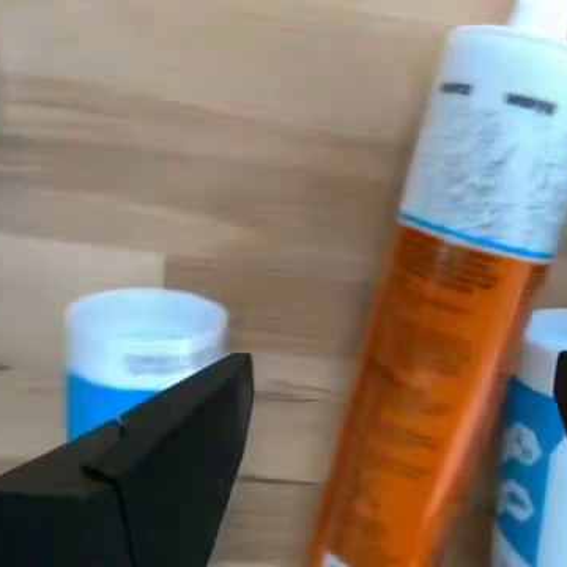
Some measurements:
The way the blue canister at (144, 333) must go, vertically in the frame, to land at the orange Gorilla sealant tube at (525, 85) is up.
Left/right direction to push the blue canister to the orange Gorilla sealant tube: right.
